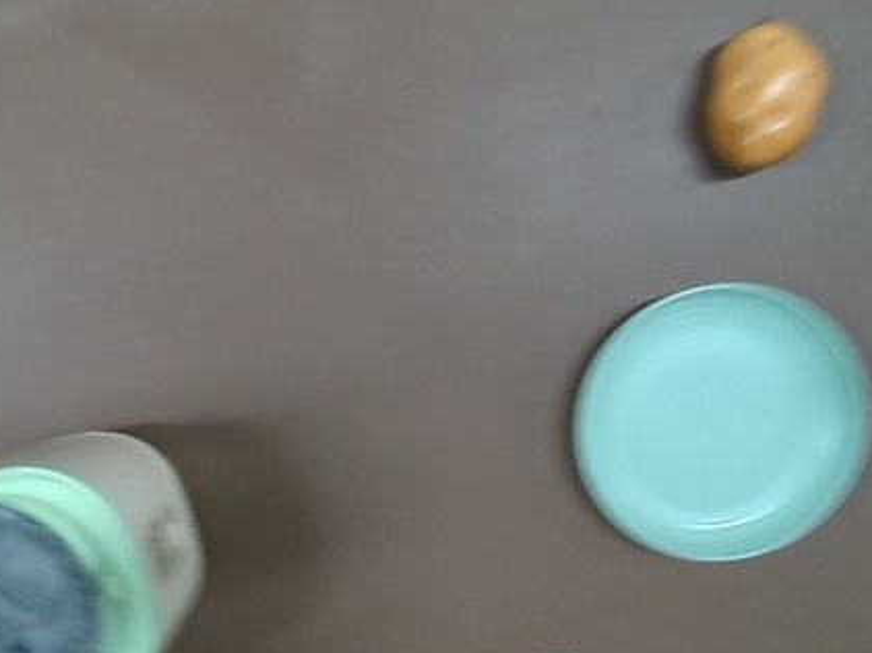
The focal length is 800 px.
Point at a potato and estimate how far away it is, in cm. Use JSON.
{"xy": [769, 81], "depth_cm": 49.8}
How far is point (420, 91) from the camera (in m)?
0.56
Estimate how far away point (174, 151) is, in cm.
58.0
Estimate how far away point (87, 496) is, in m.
0.45
